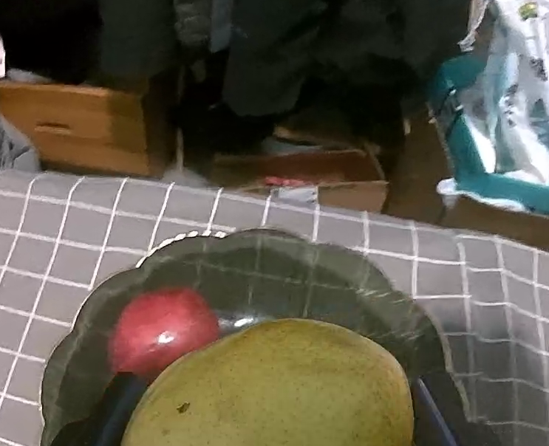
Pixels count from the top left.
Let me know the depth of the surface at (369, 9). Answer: approx. 21.6 inches
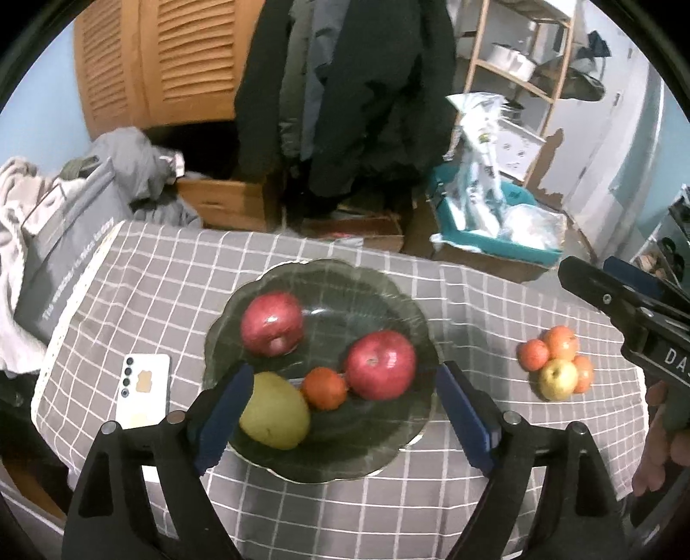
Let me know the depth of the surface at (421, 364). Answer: approx. 10.1 inches
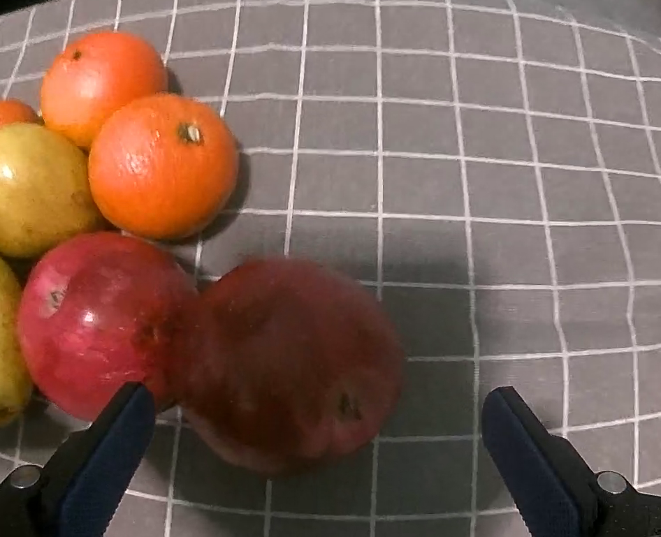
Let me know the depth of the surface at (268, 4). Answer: approx. 8.4 inches
